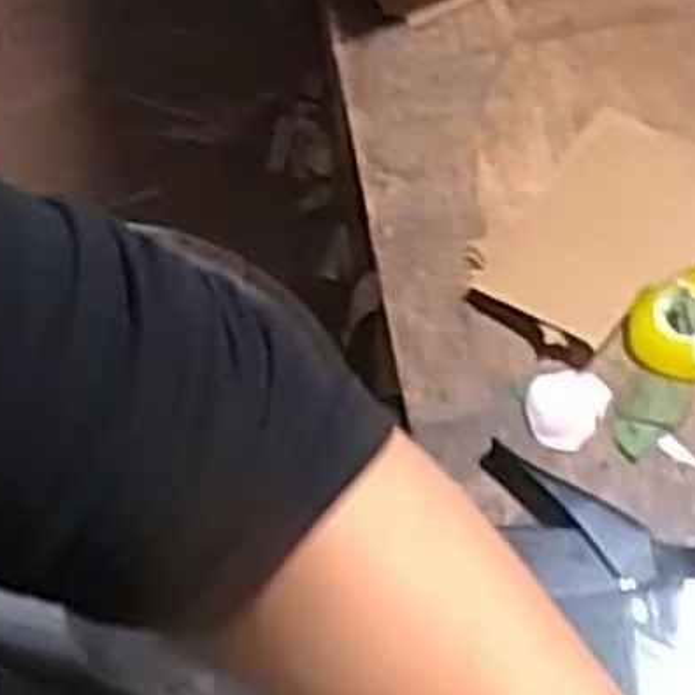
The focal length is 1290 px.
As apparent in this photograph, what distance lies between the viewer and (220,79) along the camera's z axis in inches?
76.23

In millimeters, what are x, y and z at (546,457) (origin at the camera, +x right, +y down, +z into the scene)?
(100, 55, 641)

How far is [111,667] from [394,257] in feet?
0.91

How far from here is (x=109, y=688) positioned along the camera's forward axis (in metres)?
0.55

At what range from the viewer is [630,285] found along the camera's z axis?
25.96 inches

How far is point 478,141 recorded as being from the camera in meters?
0.74

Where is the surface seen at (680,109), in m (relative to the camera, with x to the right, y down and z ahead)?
(0.188, -0.133, 0.739)

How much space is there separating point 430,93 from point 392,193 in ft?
0.23

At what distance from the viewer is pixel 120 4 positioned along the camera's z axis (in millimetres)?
2058

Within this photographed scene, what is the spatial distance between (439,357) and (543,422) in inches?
2.70

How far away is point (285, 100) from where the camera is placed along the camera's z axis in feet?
6.08

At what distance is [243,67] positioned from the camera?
190.7 cm

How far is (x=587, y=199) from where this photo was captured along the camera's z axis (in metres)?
0.71

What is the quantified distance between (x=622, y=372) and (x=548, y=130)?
164 millimetres

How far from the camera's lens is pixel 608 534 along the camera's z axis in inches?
23.45

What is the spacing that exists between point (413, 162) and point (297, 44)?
1150 millimetres

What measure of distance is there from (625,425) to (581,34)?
0.26 m

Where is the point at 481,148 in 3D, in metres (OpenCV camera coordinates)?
(0.076, -0.111, 0.739)
